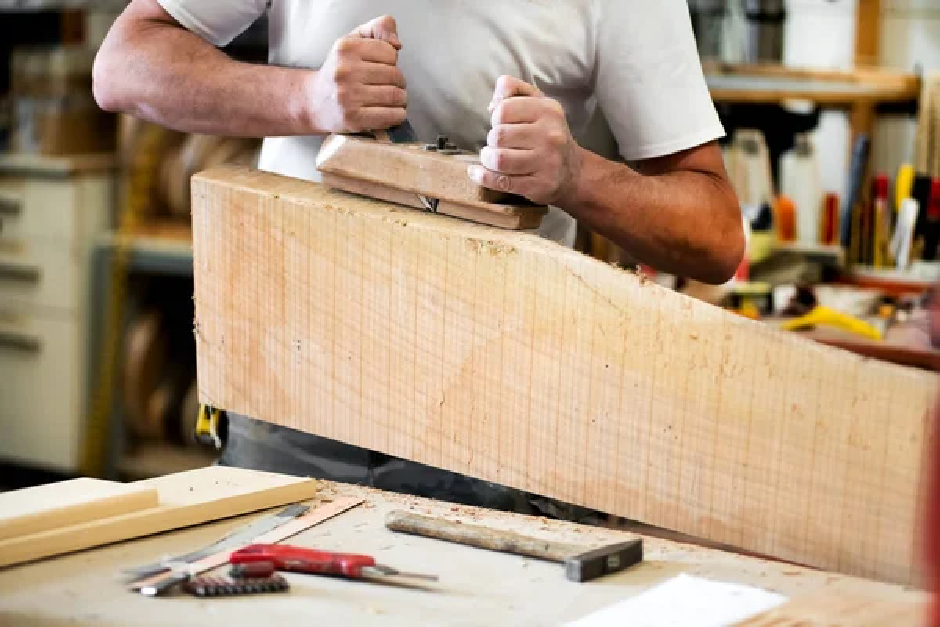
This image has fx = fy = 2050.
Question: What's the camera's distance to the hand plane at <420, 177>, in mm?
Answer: About 2208 millimeters from the camera.

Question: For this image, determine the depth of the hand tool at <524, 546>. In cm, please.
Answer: It's 200.7 centimeters away.

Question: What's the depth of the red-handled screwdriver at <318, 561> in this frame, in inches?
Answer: About 77.1 inches.

